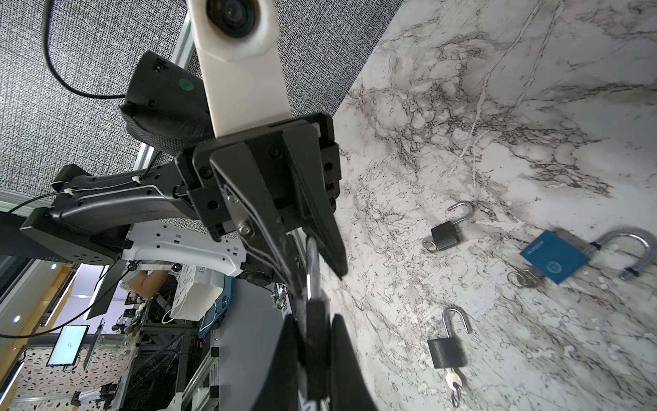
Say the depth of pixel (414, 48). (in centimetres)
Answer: Around 48.9cm
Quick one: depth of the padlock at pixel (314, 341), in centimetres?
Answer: Around 7.6cm
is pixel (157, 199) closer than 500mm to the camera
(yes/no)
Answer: Yes
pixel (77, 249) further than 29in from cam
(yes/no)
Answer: No
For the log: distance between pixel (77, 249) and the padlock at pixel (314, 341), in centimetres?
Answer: Around 40.4cm
